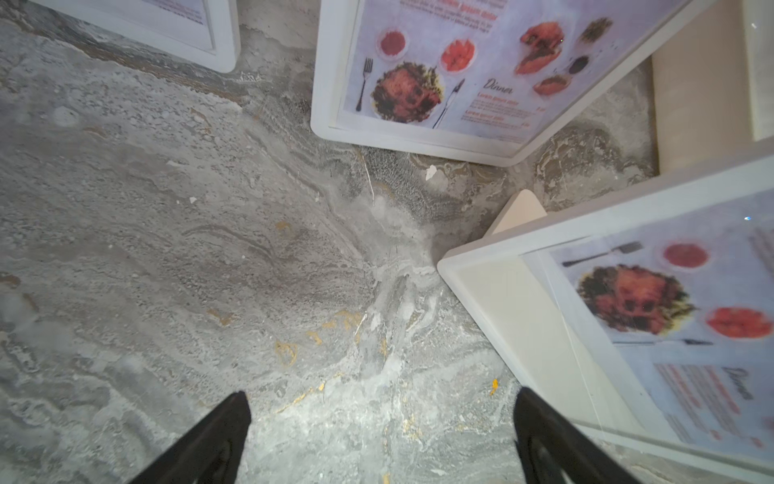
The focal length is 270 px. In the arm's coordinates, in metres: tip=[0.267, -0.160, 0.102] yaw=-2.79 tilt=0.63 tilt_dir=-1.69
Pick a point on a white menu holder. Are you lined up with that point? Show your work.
White menu holder: at (493, 281)
Going straight down, the gripper lands at: (338, 341)
Gap right in the image ~ 0.091 m
Gap up in the image ~ 0.037 m
Image right, in the arm's axes = (cos(yaw), sin(yaw)) = (cos(-2.79), sin(-2.79)) = (-0.939, -0.344)
Image up, in the arm's axes = (-sin(yaw), cos(yaw)) = (0.344, -0.939)
Move = gap right * image right + gap up * image up = 0.091 * (-0.939, -0.344) + 0.037 * (0.344, -0.939) = (-0.073, -0.066) m
Goal = tip + move = (0.267, -0.160) + (-0.073, -0.066) = (0.194, -0.226) m
Distance to move = sqrt((-0.073)**2 + (-0.066)**2) = 0.098 m
Lined up (within 0.02 m)? 0.098 >= 0.02, so no
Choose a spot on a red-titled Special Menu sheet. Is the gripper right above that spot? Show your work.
Red-titled Special Menu sheet: at (477, 67)
Going straight down, the gripper lands at: (338, 341)
Gap right in the image ~ 0.059 m
Gap up in the image ~ 0.140 m
Image right, in the arm's axes = (cos(yaw), sin(yaw)) = (cos(-2.79), sin(-2.79)) = (-0.939, -0.344)
Image up, in the arm's axes = (-sin(yaw), cos(yaw)) = (0.344, -0.939)
Move = gap right * image right + gap up * image up = 0.059 * (-0.939, -0.344) + 0.140 * (0.344, -0.939) = (-0.007, -0.152) m
Goal = tip + move = (0.267, -0.160) + (-0.007, -0.152) = (0.260, -0.312) m
Distance to move = sqrt((-0.007)**2 + (-0.152)**2) = 0.152 m
Lined up (within 0.02 m)? 0.152 >= 0.02, so no
